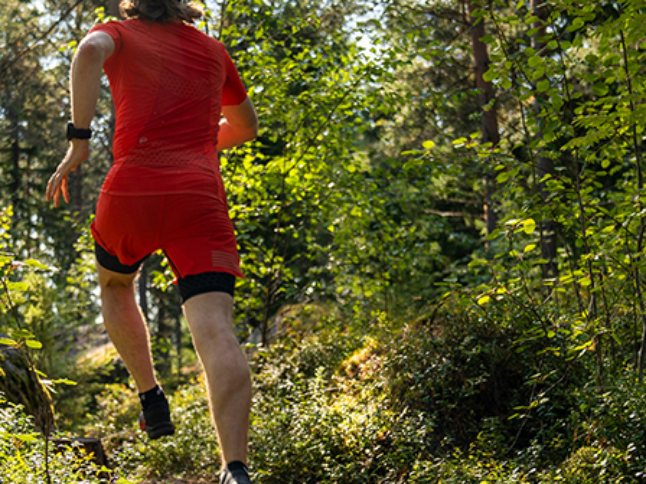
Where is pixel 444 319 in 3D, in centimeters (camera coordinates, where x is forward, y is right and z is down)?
(620, 84, 56)

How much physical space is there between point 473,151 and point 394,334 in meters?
1.53

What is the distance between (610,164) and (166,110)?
280 centimetres

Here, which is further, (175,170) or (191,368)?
(191,368)

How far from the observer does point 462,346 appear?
585cm

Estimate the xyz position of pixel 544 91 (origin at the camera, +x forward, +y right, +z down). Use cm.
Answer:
(481, 114, -78)

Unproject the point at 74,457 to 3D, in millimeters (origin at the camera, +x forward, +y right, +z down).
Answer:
(3485, -1087, 944)

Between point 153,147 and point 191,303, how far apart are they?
0.72 m

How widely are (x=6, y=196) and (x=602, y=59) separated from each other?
20.7 m

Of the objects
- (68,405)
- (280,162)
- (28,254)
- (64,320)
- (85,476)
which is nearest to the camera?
(85,476)

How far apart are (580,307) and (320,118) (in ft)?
13.1

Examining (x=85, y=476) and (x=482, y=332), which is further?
(x=482, y=332)

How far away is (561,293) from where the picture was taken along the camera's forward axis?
20.1ft

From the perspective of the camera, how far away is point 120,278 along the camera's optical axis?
4.02 m

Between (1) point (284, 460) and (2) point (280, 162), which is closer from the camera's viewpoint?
(1) point (284, 460)

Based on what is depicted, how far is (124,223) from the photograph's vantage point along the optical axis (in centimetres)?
372

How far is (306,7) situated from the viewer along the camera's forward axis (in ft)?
32.5

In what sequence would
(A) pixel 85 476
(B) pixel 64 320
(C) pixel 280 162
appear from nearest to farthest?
(A) pixel 85 476 < (C) pixel 280 162 < (B) pixel 64 320

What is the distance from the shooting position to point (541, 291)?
22.5ft

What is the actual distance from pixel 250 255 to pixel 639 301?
4975 mm

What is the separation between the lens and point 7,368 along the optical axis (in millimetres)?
5310

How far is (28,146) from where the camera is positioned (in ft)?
77.6

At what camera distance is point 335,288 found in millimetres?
10390
